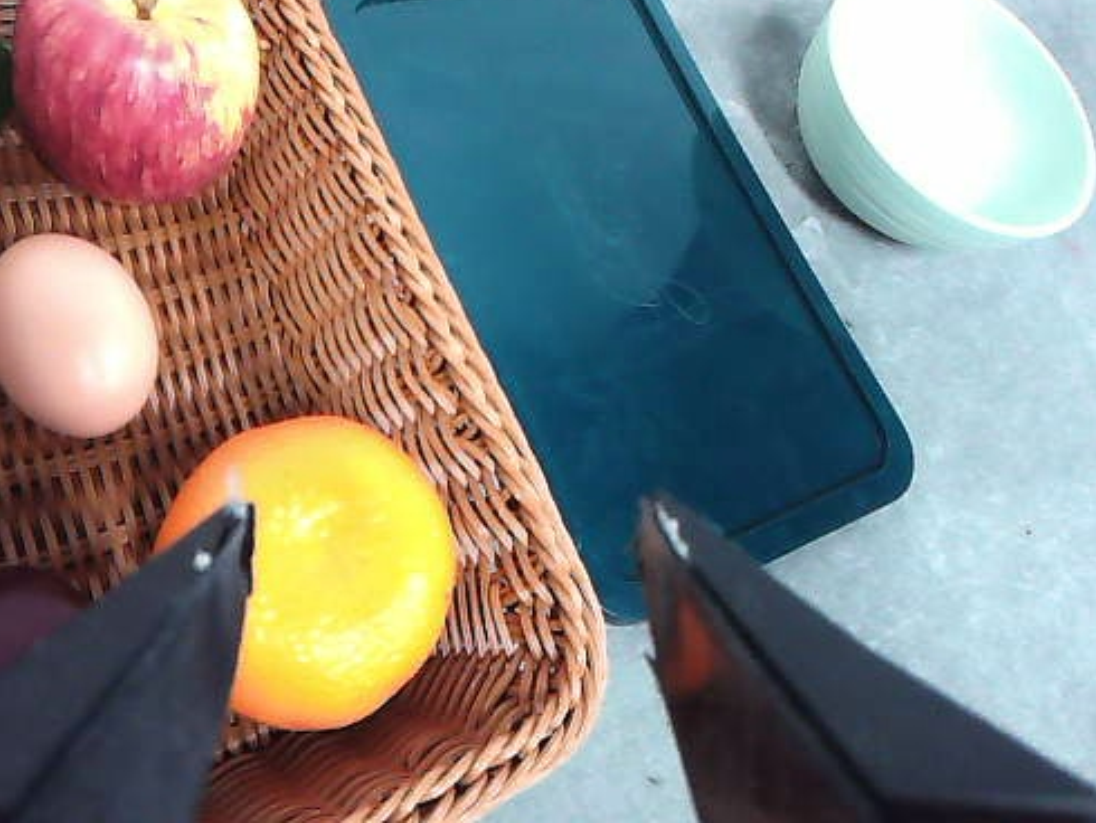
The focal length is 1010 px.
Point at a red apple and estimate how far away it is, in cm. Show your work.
Pixel: (137, 41)
Endpoints: (14, 71), (258, 71)
Size in pixels = 258 - 14 = 244 px
Real size ≈ 6.8 cm
Depth = focal length * real size / size in pixels = 1010 * 6.8 / 244 = 28.1 cm
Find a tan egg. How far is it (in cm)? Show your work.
Pixel: (65, 320)
Endpoints: (22, 243), (115, 429)
Size in pixels = sqrt((115 - 22)^2 + (429 - 243)^2) = 208 px
Real size ≈ 5.8 cm
Depth = focal length * real size / size in pixels = 1010 * 5.8 / 208 = 28.2 cm
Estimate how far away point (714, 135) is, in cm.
45.0
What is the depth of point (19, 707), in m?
0.081
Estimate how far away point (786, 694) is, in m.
0.083
